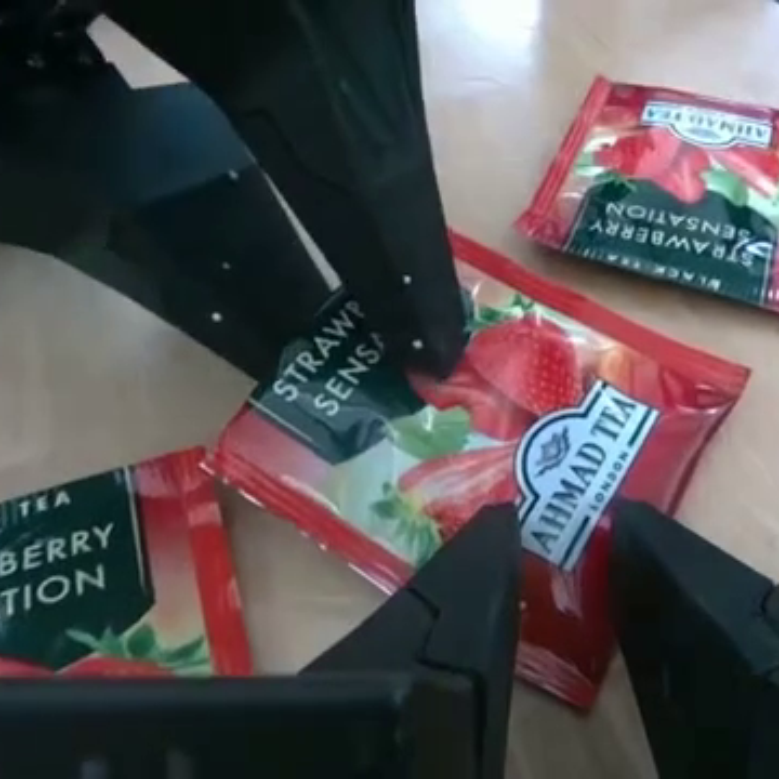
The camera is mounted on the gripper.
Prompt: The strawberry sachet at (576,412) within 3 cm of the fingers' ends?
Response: yes

